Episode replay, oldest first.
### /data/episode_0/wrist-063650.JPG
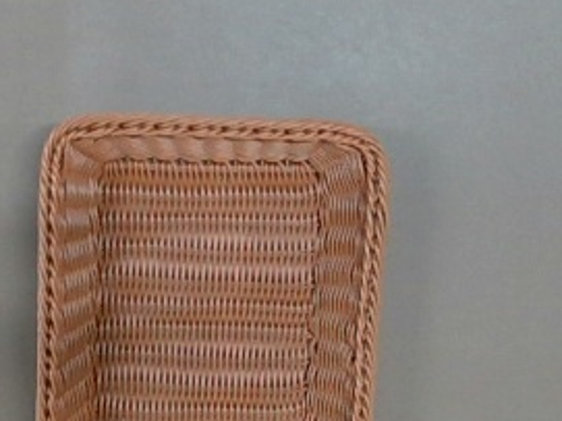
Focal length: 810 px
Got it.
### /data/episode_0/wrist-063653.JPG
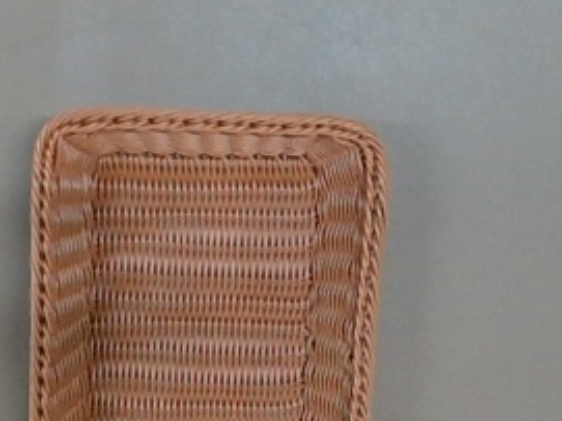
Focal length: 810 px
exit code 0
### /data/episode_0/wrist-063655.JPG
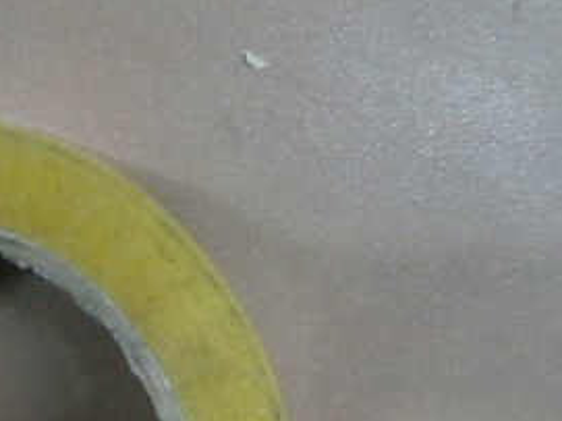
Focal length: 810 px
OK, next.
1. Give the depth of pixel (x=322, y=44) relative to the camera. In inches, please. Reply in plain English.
I'd estimate 6.3 inches.
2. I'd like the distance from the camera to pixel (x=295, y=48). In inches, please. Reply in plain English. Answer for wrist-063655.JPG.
Maybe 6.2 inches.
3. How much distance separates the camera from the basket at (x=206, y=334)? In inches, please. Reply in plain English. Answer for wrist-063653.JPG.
Roughly 24.6 inches.
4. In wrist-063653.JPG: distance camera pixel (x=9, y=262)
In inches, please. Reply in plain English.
The depth is 23.7 inches.
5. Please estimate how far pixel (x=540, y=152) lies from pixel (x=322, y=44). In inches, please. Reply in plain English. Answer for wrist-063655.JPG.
They're about 2.0 inches apart.
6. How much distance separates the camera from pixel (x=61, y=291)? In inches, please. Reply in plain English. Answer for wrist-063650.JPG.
22.6 inches.
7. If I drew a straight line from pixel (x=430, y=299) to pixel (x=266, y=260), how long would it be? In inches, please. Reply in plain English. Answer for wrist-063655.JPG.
Best guess: 1.4 inches.
